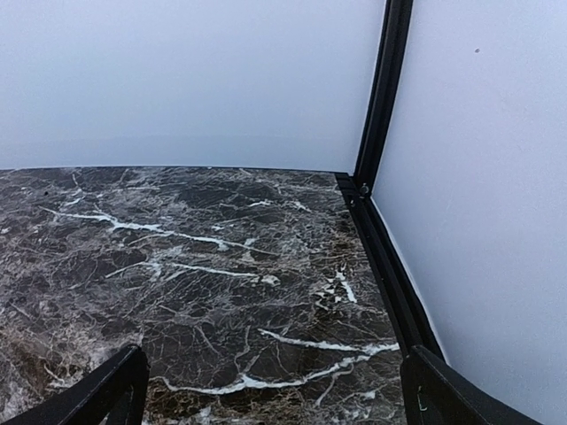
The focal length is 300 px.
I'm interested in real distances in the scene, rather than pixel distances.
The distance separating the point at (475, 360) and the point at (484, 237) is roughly 10.9 centimeters.
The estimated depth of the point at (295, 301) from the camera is 25.8 centimeters.
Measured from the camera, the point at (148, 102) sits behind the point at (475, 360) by 20.9 centimeters.
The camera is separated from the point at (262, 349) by 21.8 centimeters.
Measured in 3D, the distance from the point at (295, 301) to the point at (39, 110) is 51.1 centimeters.
